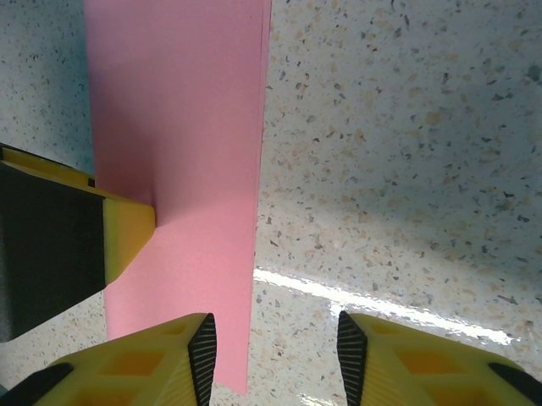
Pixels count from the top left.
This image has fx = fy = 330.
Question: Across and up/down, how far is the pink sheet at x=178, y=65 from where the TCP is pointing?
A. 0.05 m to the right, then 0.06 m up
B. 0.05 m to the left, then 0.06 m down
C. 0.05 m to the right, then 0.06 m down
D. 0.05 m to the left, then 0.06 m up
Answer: D. 0.05 m to the left, then 0.06 m up

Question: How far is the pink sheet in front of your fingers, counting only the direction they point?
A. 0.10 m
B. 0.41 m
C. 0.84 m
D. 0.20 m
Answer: A. 0.10 m

